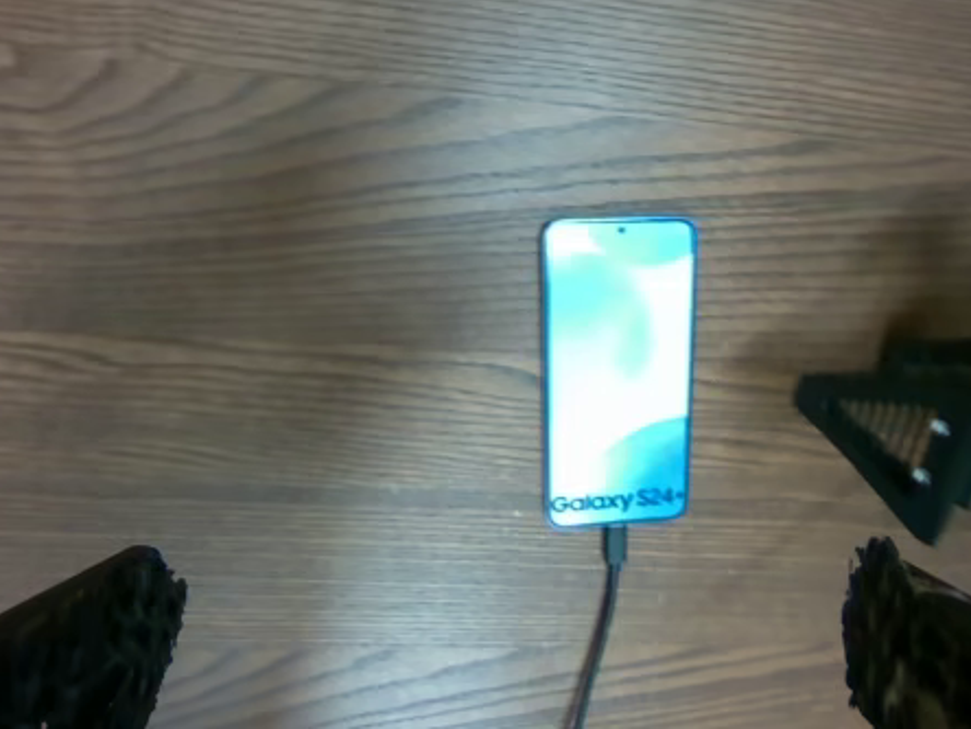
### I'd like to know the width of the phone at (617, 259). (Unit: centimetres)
7.4

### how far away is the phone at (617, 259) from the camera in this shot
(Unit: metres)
0.343

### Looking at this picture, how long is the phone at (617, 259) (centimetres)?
15.6

